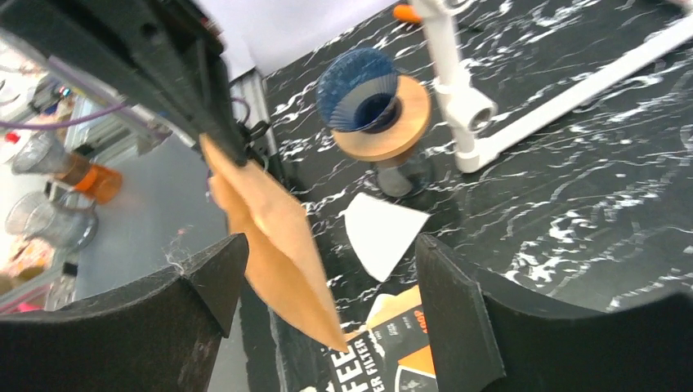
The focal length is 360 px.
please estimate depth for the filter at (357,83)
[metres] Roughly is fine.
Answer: Approximately 0.39 meters.
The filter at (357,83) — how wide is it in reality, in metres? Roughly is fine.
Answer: Approximately 0.09 meters.
